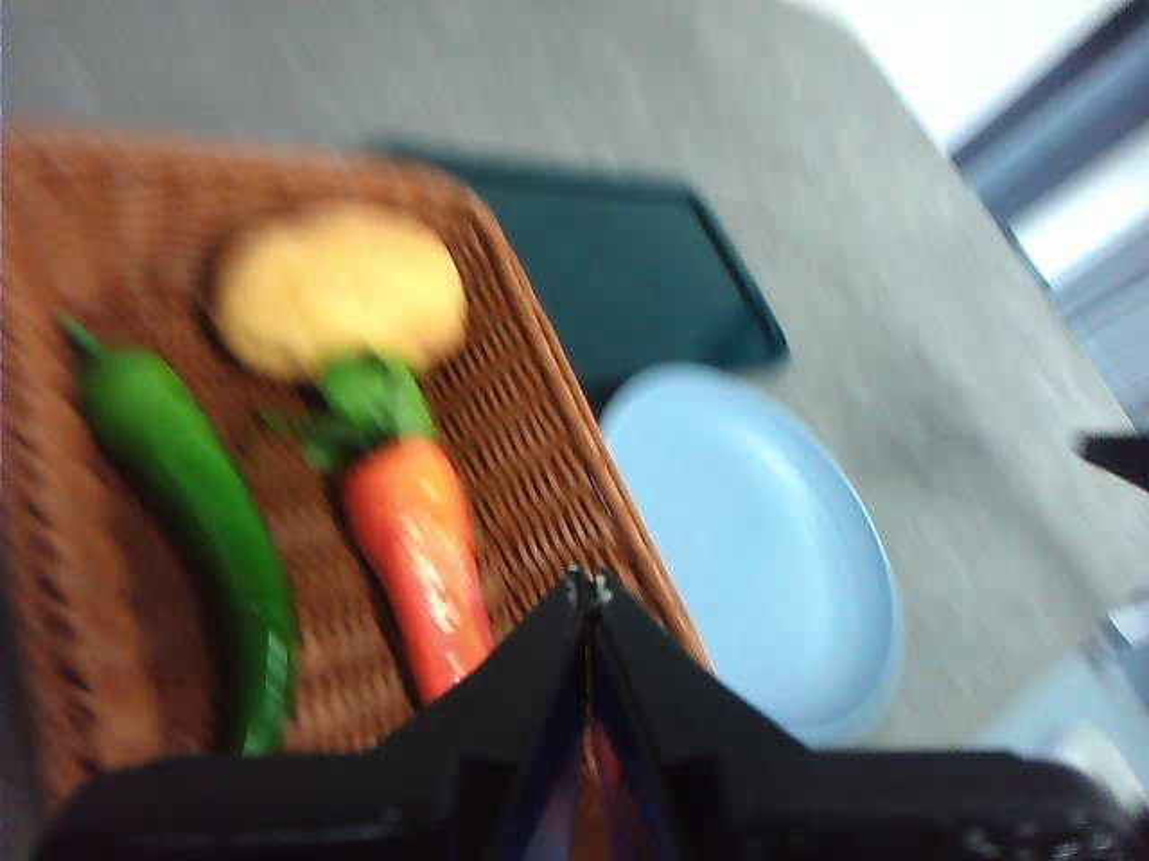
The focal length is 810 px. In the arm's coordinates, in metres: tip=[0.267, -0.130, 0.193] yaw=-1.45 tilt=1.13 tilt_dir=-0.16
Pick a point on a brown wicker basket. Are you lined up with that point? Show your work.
Brown wicker basket: at (541, 451)
Going straight down, the gripper lands at: (289, 845)
Offset right in the picture ≈ 0.054 m
Offset up in the picture ≈ 0.141 m
Picture right, in the arm's axes = (cos(yaw), sin(yaw)) = (cos(-1.45), sin(-1.45)) = (0.121, -0.993)
Picture up, in the arm's axes = (-sin(yaw), cos(yaw)) = (0.993, 0.121)
Move = offset right · picture right + offset up · picture up = 0.054 · (0.121, -0.993) + 0.141 · (0.993, 0.121) = (0.147, -0.037) m
Target = tip + move = (0.267, -0.130) + (0.147, -0.037) = (0.414, -0.167) m
Distance to move = √(0.147² + (-0.037)²) = 0.152 m
Lined up (within 0.02 m)? 0.152 ≥ 0.02, so no
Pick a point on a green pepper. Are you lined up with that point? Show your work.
Green pepper: at (182, 485)
Going straight down, the gripper lands at: (289, 845)
Offset right in the picture ≈ -0.064 m
Offset up in the picture ≈ 0.083 m
Picture right, in the arm's axes = (cos(yaw), sin(yaw)) = (cos(-1.45), sin(-1.45)) = (0.121, -0.993)
Picture up, in the arm's axes = (-sin(yaw), cos(yaw)) = (0.993, 0.121)
Move = offset right · picture right + offset up · picture up = -0.064 · (0.121, -0.993) + 0.083 · (0.993, 0.121) = (0.075, 0.074) m
Target = tip + move = (0.267, -0.130) + (0.075, 0.074) = (0.342, -0.056) m
Distance to move = √(0.075² + 0.074²) = 0.105 m
Lined up (within 0.02 m)? 0.105 ≥ 0.02, so no
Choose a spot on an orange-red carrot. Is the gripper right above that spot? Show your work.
Orange-red carrot: at (421, 558)
Going straight down, the gripper lands at: (289, 845)
Offset right in the picture ≈ 0.013 m
Offset up in the picture ≈ 0.080 m
Picture right, in the arm's axes = (cos(yaw), sin(yaw)) = (cos(-1.45), sin(-1.45)) = (0.121, -0.993)
Picture up, in the arm's axes = (-sin(yaw), cos(yaw)) = (0.993, 0.121)
Move = offset right · picture right + offset up · picture up = 0.013 · (0.121, -0.993) + 0.080 · (0.993, 0.121) = (0.081, -0.003) m
Target = tip + move = (0.267, -0.130) + (0.081, -0.003) = (0.348, -0.133) m
Distance to move = √(0.081² + (-0.003)²) = 0.081 m
Lined up (within 0.02 m)? 0.081 ≥ 0.02, so no
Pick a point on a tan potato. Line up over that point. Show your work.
Tan potato: at (342, 286)
Going straight down, the gripper lands at: (289, 845)
Offset right in the picture ≈ -0.039 m (measured parallel to the ground, though from here the point appears right of the landing spot)
Offset up in the picture ≈ 0.160 m
Picture right, in the arm's axes = (cos(yaw), sin(yaw)) = (cos(-1.45), sin(-1.45)) = (0.121, -0.993)
Picture up, in the arm's axes = (-sin(yaw), cos(yaw)) = (0.993, 0.121)
Move = offset right · picture right + offset up · picture up = -0.039 · (0.121, -0.993) + 0.160 · (0.993, 0.121) = (0.154, 0.058) m
Target = tip + move = (0.267, -0.130) + (0.154, 0.058) = (0.421, -0.072) m
Distance to move = √(0.154² + 0.058²) = 0.165 m
Lined up before the move (within 0.02 m)? 0.165 ≥ 0.02, so no
